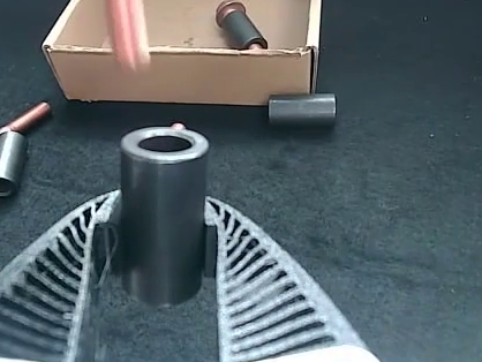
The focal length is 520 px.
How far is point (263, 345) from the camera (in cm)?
8.7
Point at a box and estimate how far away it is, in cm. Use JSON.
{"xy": [177, 76], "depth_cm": 29.0}
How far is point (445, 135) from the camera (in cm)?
26.2
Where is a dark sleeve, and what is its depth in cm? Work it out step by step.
Pixel: (165, 211)
Edge pixels: (162, 306), (165, 127)
Span in the image = √((165 − 162)² + (306 − 127)²) = 179 px
Physical span ≈ 4.3 cm
Distance = focal length × physical span / span in the image = 520 × 4.3 / 179 = 12.5 cm
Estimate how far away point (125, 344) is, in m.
0.21
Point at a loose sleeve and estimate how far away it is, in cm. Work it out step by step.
Pixel: (304, 108)
Edge pixels: (268, 110), (336, 110)
Span in the image = 336 − 268 = 68 px
Physical span ≈ 3.5 cm
Distance = focal length × physical span / span in the image = 520 × 3.5 / 68 = 26.8 cm
